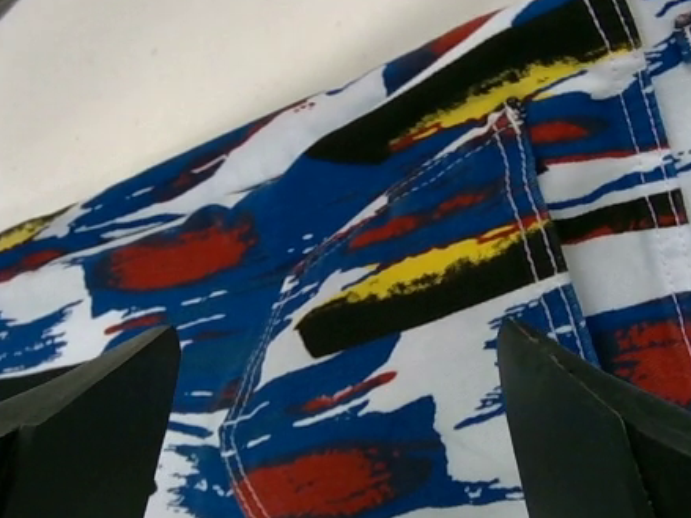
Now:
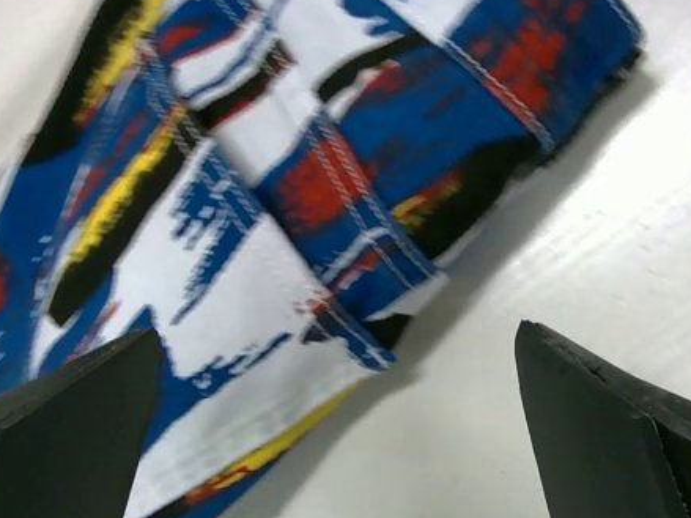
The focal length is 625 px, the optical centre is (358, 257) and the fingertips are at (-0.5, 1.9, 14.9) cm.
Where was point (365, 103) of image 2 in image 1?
out of view
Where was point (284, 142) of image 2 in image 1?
[641, 296]
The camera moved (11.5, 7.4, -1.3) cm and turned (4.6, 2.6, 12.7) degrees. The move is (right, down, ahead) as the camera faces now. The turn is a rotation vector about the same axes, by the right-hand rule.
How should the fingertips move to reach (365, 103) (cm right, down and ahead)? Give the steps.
In image 1: out of view, so can't triangulate
Depth by eye ≈ 18.4 cm
Right of the camera = (x - centre x) × depth / focal length = (365 - 358) × 18.4 / 625 = 0.2 cm
Down from the camera = (y - centre y) × depth / focal length = (103 - 257) × 18.4 / 625 = -4.5 cm
Offset = (right, down, depth) - fingertips = (0.2, -4.5, 18.4) - (-0.5, 1.9, 14.9) = (0.7, -6.4, 3.5) cm
Between the fingers? no
